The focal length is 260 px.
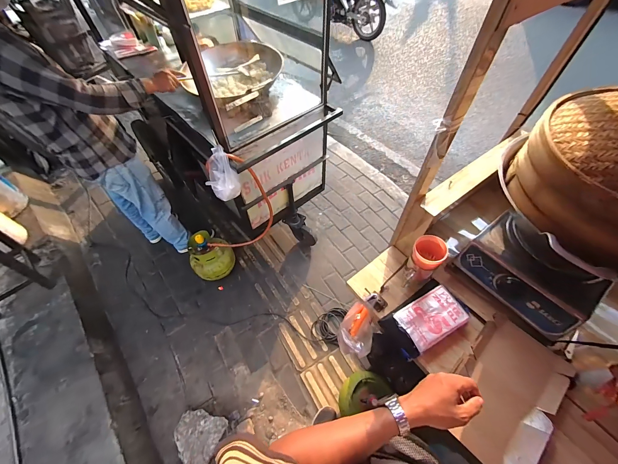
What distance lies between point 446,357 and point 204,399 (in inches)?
46.58

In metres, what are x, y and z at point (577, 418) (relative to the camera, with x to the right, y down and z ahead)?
(0.561, 0.389, 0.545)

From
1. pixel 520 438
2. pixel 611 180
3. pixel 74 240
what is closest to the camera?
pixel 611 180

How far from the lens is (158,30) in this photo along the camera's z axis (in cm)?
159.5

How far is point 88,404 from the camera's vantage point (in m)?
1.092

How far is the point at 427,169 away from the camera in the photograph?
568 millimetres

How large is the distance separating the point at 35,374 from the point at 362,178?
2129mm

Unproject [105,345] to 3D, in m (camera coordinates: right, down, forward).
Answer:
(-0.993, 0.554, 1.272)

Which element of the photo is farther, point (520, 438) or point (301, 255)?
point (301, 255)

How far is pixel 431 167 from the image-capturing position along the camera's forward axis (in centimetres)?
56.2

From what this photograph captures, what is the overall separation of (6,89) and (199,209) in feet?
3.574

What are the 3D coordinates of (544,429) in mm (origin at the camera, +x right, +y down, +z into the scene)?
(465, 390, 515)

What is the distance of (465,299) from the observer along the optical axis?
70.6 cm

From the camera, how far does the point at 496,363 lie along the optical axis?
1.966 ft

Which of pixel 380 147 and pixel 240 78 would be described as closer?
pixel 240 78

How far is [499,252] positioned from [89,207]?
2.432 meters

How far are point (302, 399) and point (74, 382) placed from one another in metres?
1.001

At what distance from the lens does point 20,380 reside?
1.121m

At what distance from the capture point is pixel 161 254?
5.433 feet

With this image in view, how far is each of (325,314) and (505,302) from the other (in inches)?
37.92

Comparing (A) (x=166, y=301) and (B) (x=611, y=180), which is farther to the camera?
(A) (x=166, y=301)

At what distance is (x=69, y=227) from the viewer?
5.700 ft

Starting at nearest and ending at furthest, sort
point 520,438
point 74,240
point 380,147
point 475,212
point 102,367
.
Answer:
point 520,438, point 475,212, point 102,367, point 74,240, point 380,147
